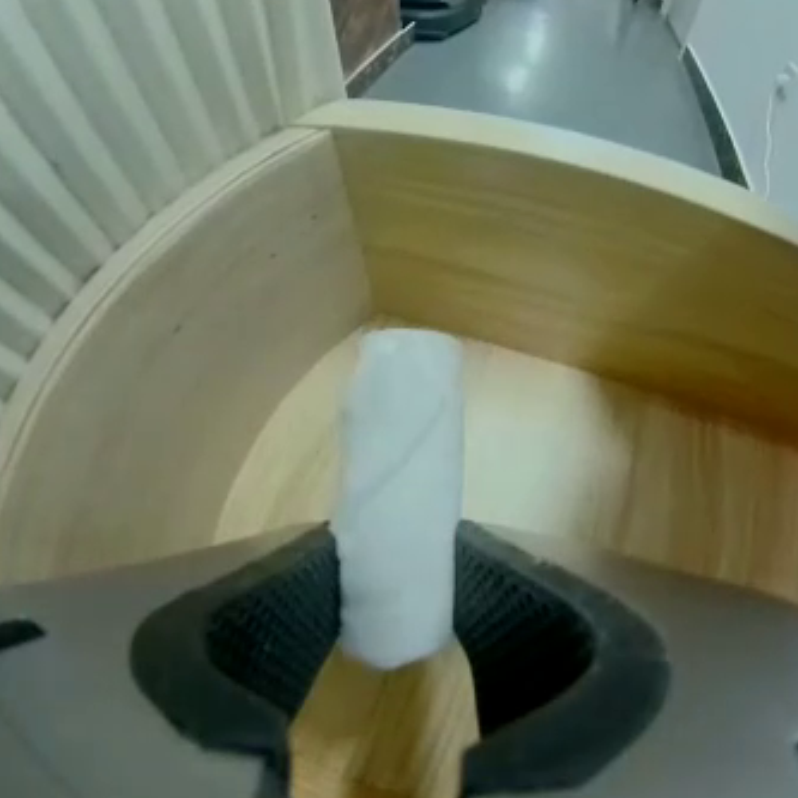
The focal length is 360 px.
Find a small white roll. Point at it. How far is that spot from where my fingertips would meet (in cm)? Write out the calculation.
Where the fingertips would meet: pixel (377, 521), depth ≈ 10.7 cm
Small white roll: pixel (403, 420), depth ≈ 9.2 cm
Ahead = object depth - fingertip depth = 9.2 - 10.7 = -1.5 cm
Right of the fingertips ≈ 0.8 cm
Down from the fingertips ≈ -3.5 cm
Straight-line distance = √(ahead² + right² + down²) = √((-1.5)² + 0.8² + (-3.5)²) = 3.9 cm
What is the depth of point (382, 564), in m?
0.086
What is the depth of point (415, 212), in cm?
11.1
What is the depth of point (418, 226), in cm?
11.6
